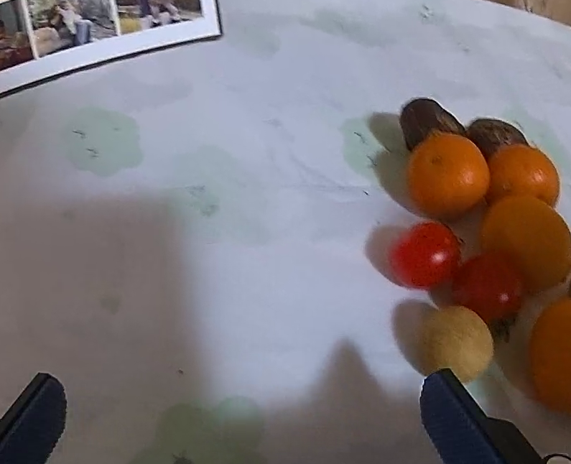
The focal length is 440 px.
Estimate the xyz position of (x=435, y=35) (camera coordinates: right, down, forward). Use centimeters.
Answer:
(14.4, -18.4, 37.1)

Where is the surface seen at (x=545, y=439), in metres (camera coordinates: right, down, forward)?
(0.097, 0.073, 0.128)

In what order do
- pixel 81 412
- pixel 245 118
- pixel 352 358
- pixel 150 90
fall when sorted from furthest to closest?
1. pixel 150 90
2. pixel 245 118
3. pixel 352 358
4. pixel 81 412

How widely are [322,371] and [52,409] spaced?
0.287ft

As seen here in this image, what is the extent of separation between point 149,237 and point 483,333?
5.42 inches

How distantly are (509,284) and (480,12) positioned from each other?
0.41 meters

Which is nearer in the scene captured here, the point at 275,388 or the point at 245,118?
the point at 275,388

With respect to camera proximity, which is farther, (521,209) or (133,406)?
(521,209)

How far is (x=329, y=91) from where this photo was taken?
27.7 cm

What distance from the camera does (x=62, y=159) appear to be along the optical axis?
0.22 metres

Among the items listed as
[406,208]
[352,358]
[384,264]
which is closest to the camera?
[352,358]

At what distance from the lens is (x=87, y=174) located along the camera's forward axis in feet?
0.69

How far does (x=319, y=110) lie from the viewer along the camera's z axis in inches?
10.26

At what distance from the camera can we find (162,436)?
0.12 metres

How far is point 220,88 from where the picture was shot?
274 mm

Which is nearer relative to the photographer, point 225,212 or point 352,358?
point 352,358

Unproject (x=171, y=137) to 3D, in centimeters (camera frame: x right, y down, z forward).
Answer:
(-6.2, -5.3, 23.4)

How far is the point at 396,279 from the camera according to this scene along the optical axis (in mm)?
174

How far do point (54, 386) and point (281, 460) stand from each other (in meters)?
0.07

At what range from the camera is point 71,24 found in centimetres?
27.7

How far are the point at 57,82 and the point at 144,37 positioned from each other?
76 millimetres

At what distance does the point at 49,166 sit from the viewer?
8.42 inches

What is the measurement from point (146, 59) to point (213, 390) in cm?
26.3
